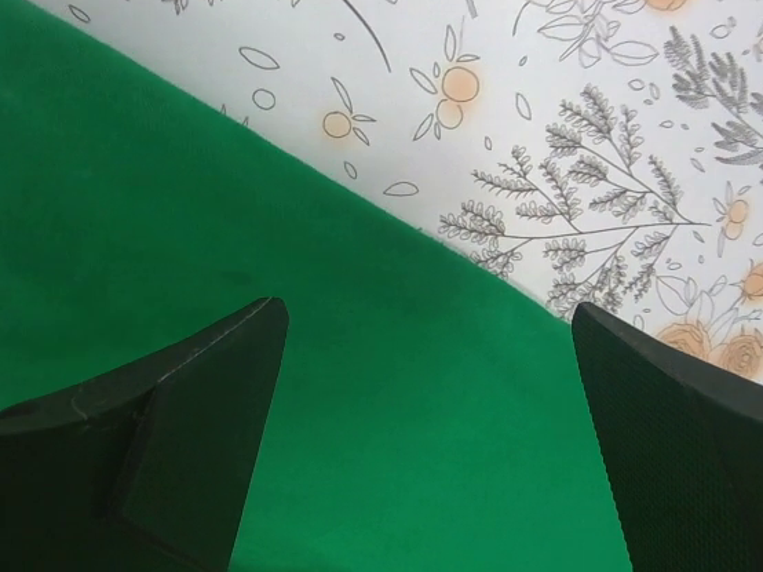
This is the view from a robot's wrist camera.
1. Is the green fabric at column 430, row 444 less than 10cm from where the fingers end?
Yes
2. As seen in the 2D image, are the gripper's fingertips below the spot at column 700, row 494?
No
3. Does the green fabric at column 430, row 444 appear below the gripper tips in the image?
Yes
